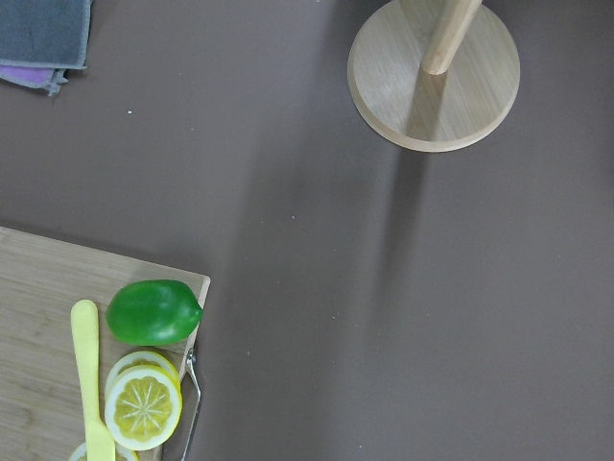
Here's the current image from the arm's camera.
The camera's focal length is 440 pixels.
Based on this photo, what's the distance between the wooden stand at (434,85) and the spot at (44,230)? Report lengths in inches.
14.4 inches
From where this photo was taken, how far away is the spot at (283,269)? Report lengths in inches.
14.8 inches
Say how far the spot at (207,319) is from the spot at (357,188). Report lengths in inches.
6.6 inches
